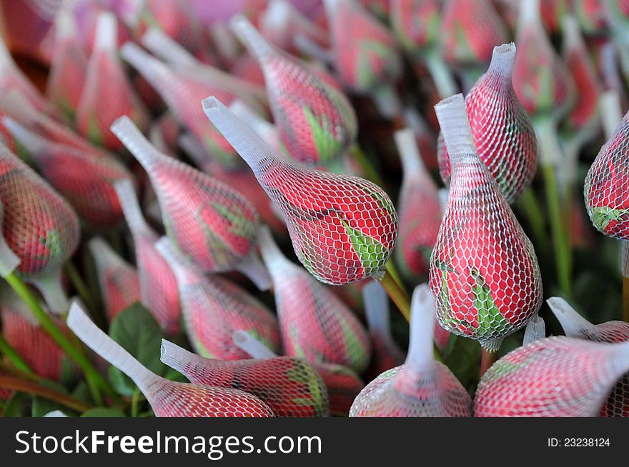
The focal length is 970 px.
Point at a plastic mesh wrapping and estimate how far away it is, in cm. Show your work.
Location: (479, 246)
Edges: (453, 96), (496, 347)
Span in pixels = sqrt((496 - 453)**2 + (347 - 96)**2) = 255 px
Physical span ~ 9.5 cm
Depth = focal length * physical span / span in pixels = 970 * 9.5 / 255 = 36.1 cm
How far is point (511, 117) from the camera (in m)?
0.407
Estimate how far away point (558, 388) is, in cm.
33.5
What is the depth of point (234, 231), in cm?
47.0
